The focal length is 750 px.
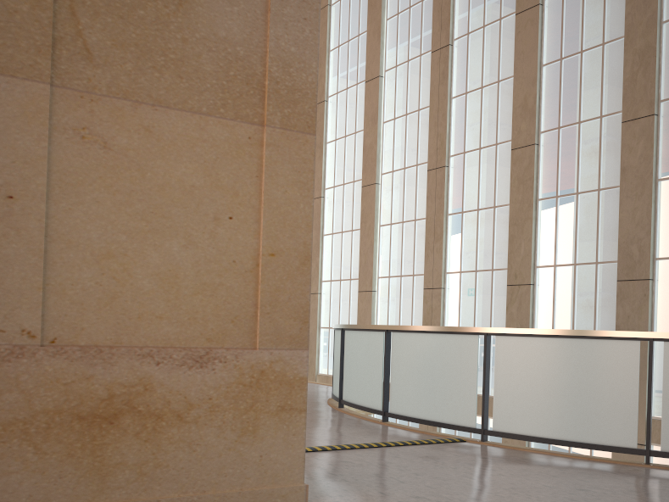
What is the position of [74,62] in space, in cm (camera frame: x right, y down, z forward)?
(-210, -152, 617)

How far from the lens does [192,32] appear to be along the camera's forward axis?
6.76 m

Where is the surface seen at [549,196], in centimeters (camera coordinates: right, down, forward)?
(527, -132, 1881)

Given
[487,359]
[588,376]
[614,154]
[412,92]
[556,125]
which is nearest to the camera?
[588,376]

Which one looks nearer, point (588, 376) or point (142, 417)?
point (142, 417)

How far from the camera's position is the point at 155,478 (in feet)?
20.4

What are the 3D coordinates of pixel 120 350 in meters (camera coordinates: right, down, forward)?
(-1.78, 0.83, 6.15)

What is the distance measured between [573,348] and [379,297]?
45.5 ft

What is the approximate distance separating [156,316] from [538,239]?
14.2 metres

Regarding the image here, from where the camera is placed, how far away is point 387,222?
2428 cm

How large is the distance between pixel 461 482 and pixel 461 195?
46.0ft

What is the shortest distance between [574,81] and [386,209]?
7615 millimetres

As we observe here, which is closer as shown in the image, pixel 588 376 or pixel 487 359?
pixel 588 376

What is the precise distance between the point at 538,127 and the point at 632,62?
111 inches

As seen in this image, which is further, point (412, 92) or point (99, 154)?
point (412, 92)

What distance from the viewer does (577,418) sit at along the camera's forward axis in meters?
10.4

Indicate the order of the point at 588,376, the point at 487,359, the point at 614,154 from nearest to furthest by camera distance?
the point at 588,376
the point at 487,359
the point at 614,154

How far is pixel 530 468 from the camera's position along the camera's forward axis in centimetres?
927

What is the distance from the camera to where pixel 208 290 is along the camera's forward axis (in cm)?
665

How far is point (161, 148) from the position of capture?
21.4 ft

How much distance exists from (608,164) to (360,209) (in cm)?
973

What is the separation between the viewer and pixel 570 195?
717 inches

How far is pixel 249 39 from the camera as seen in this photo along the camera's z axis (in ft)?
23.2
